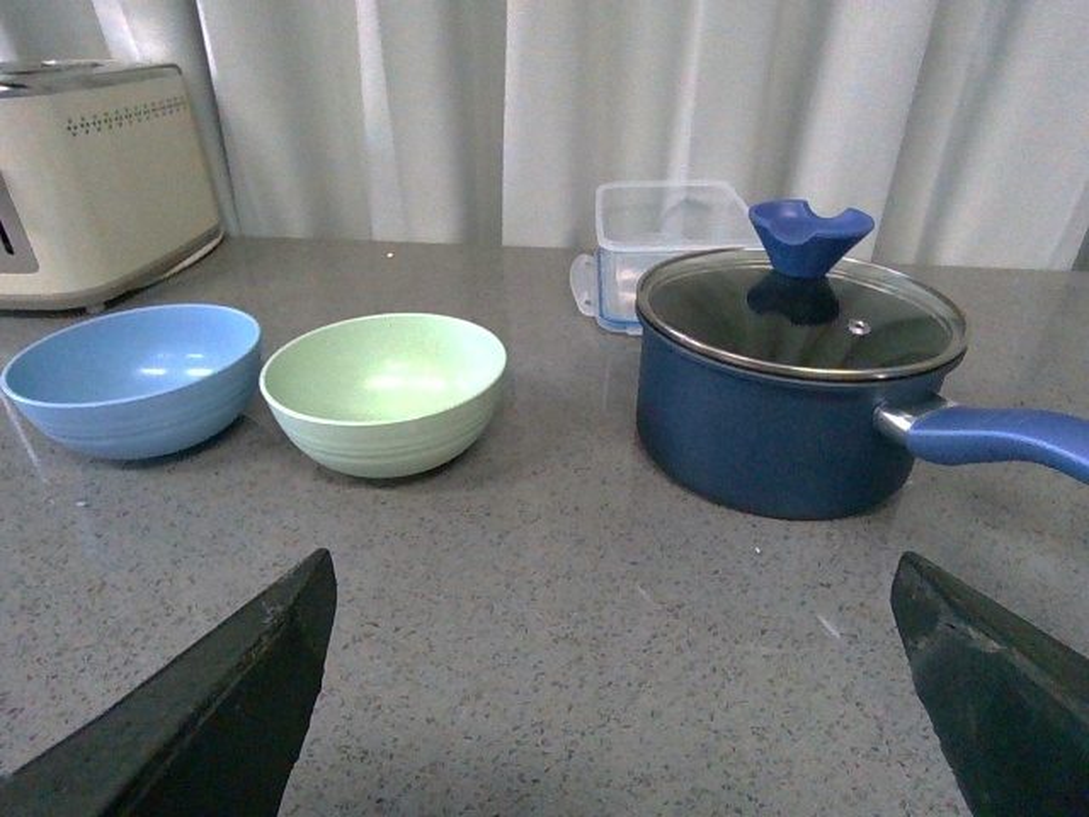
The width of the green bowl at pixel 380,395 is 125 mm.
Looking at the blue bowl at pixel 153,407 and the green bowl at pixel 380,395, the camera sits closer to the blue bowl.
